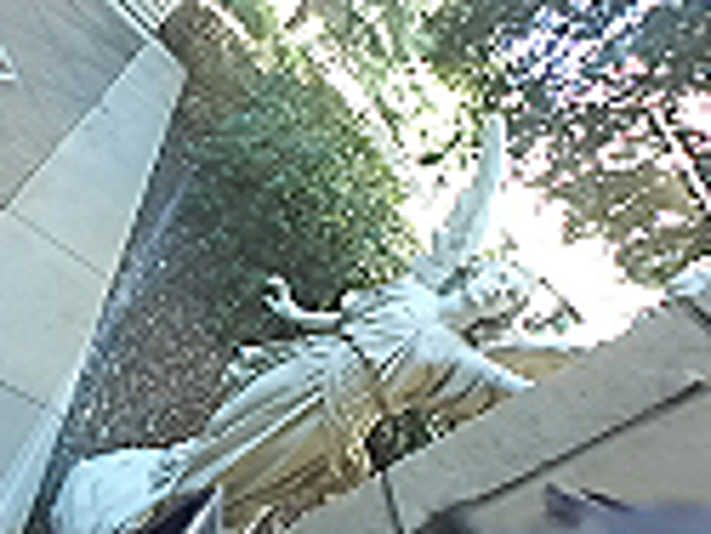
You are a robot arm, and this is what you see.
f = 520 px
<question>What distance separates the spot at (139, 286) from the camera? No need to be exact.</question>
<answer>~2.1 m.</answer>
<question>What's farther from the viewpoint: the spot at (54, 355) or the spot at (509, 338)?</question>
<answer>The spot at (54, 355).</answer>
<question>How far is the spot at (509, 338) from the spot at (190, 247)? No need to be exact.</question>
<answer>~1.9 m.</answer>
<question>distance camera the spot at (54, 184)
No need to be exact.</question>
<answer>~1.9 m.</answer>
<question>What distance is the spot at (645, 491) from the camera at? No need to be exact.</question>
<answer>~0.4 m.</answer>
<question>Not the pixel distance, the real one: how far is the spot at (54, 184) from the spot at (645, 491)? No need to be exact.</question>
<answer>~2.1 m.</answer>
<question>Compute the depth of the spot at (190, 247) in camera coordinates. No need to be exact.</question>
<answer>~2.5 m.</answer>
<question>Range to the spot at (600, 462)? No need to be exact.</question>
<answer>~0.4 m.</answer>
